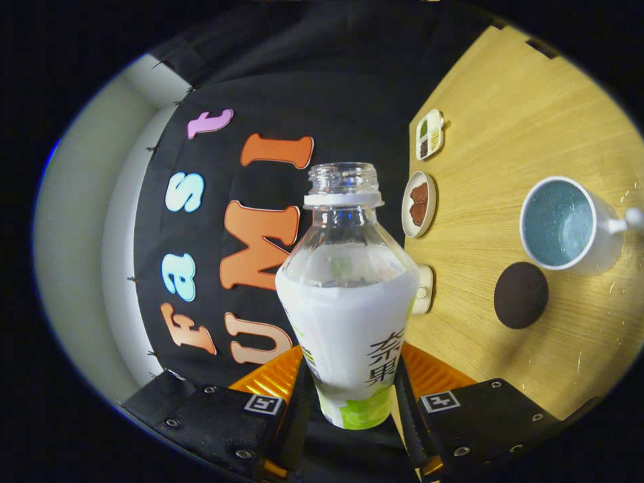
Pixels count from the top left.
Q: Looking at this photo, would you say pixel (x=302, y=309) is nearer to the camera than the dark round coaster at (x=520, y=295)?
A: Yes
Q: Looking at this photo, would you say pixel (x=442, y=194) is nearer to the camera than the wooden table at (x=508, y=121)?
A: No
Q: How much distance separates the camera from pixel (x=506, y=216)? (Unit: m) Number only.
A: 0.216
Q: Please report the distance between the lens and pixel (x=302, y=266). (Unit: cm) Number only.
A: 8.2
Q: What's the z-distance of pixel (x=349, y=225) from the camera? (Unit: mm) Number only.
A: 84
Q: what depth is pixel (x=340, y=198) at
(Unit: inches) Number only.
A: 3.2
